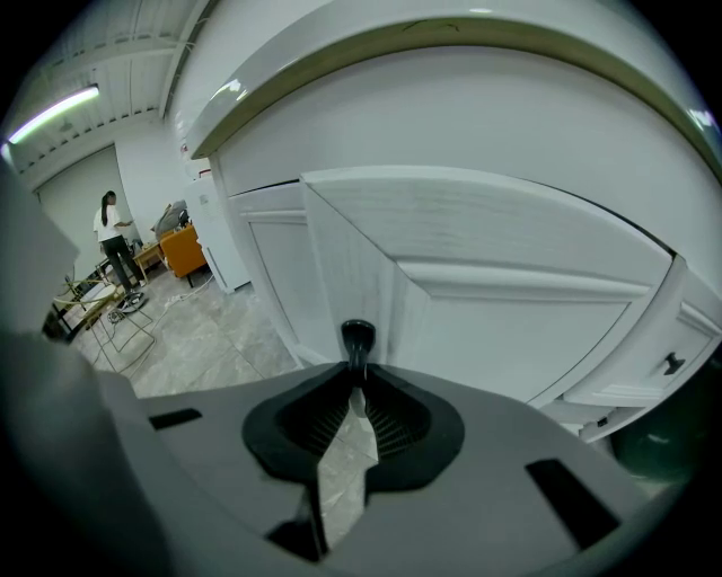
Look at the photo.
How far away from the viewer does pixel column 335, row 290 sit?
9.5 centimetres, roughly.
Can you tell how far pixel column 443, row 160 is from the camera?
It's about 9.3 centimetres away.
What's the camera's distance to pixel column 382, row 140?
That's 10.3 centimetres.
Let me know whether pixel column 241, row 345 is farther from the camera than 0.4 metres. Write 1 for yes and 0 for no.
1
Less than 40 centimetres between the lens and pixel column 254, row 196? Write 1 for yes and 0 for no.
1
